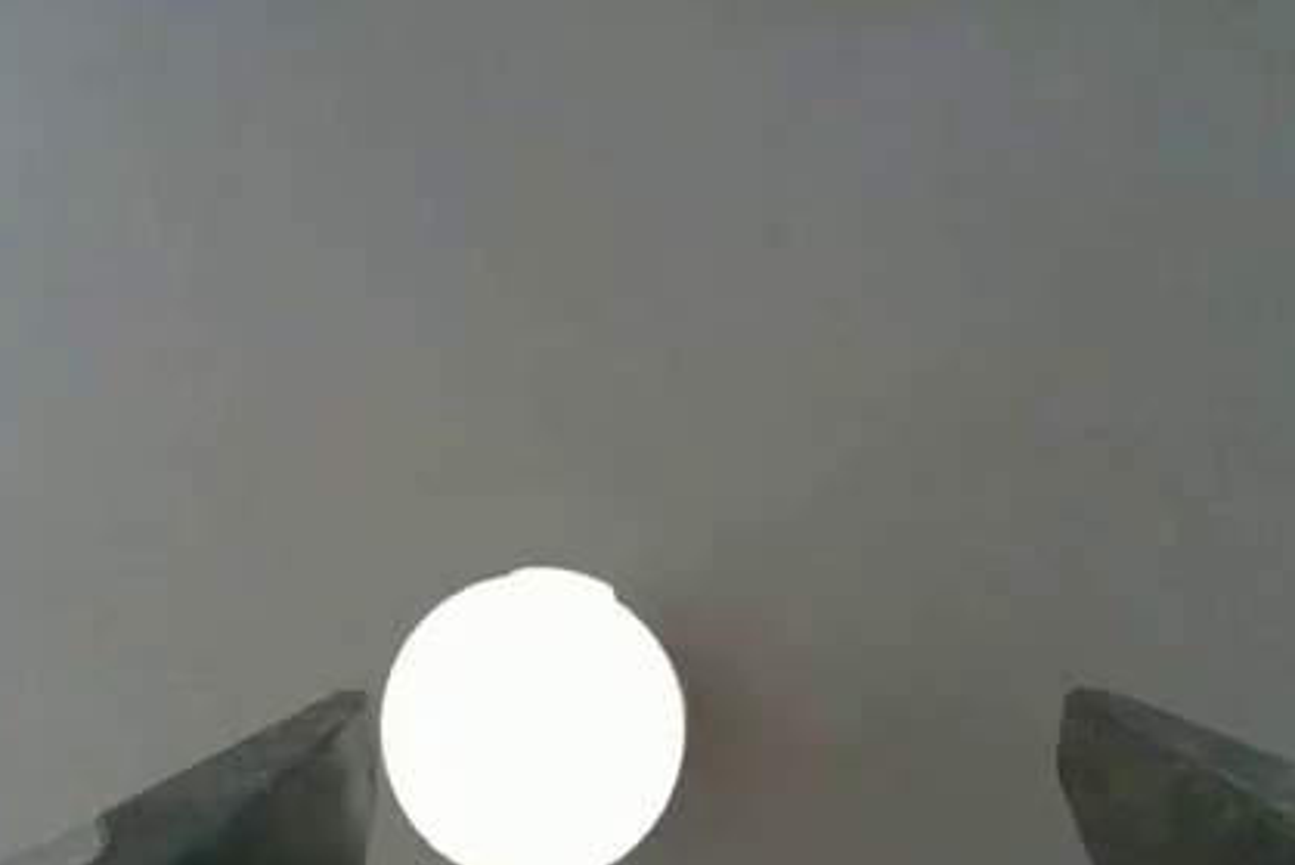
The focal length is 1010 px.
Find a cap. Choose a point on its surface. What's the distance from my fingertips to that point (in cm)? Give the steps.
Where the fingertips would meet: at (715, 743), depth ≈ 11.0 cm
Cap: at (537, 723), depth ≈ 15.7 cm
Ahead = object depth - fingertip depth = 15.7 - 11.0 = 4.7 cm
Right of the fingertips ≈ -2.3 cm
Down from the fingertips ≈ 0.5 cm
Distance = √(ahead² + right² + down²) = √(4.7² + (-2.3)² + 0.5²) = 5.3 cm
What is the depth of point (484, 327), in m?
0.228
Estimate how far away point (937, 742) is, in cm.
20.8
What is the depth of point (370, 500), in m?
0.228
